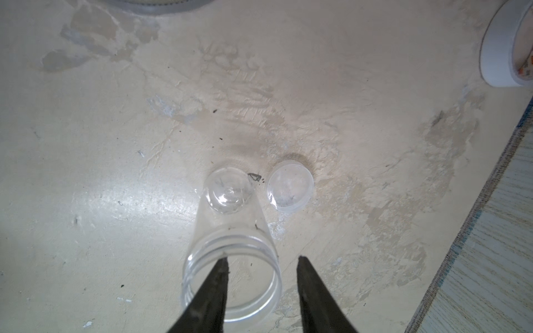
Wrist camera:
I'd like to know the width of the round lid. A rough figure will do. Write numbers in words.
fifty-five millimetres
